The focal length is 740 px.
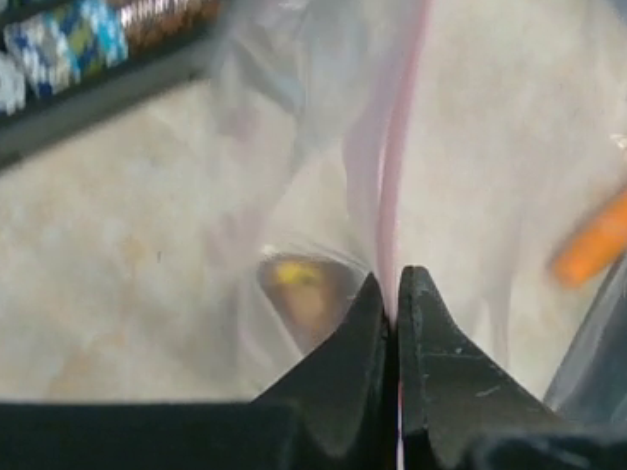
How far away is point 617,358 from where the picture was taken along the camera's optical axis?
51.5 centimetres

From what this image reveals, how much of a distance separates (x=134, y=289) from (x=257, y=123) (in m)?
0.136

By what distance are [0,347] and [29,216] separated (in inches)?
2.98

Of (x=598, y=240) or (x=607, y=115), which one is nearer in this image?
(x=598, y=240)

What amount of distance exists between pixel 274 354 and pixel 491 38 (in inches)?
12.07

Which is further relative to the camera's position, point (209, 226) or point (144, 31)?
point (209, 226)

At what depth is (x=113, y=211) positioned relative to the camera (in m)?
0.463

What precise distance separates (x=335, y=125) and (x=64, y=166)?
175mm

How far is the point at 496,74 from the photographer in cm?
56.9

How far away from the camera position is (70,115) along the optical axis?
17.13 inches

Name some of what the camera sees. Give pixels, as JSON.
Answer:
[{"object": "pink zipper strip", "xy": [402, 101]}]

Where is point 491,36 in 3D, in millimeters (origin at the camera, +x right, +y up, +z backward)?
(144, 160, -577)

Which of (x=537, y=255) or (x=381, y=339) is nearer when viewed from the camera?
(x=381, y=339)

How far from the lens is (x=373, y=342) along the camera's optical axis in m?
0.104

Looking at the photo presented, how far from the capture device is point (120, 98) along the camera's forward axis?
0.452 metres

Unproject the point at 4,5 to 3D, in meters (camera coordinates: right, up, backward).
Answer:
(-0.173, 0.130, -0.429)

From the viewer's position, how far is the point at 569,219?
550mm

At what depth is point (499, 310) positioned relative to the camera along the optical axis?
51.5 centimetres
